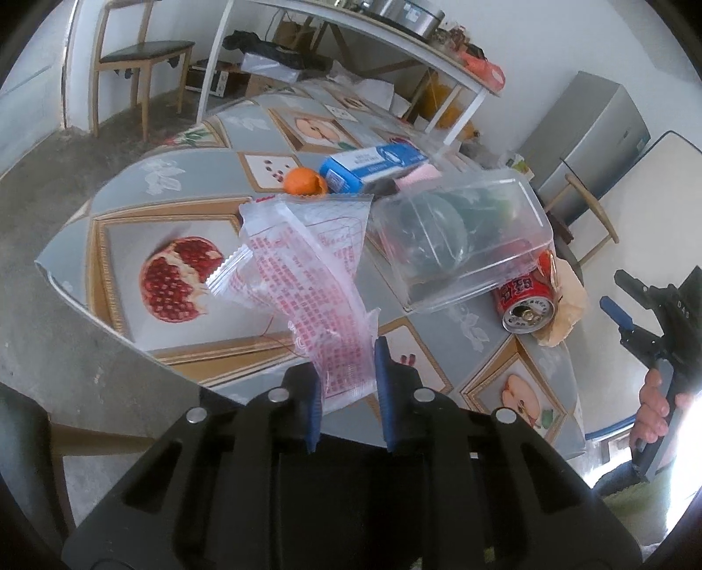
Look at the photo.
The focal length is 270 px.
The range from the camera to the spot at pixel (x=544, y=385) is 23.2 cm.
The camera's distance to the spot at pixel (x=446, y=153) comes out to 61.4 cm.
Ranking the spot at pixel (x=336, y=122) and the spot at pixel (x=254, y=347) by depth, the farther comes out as the spot at pixel (x=336, y=122).
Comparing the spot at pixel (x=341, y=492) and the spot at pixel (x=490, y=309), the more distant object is the spot at pixel (x=490, y=309).
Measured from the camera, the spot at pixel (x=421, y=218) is 18.5 cm away.
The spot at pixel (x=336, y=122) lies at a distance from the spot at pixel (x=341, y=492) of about 47.9 cm.
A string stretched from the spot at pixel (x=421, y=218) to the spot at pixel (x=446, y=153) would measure 54.8 cm.
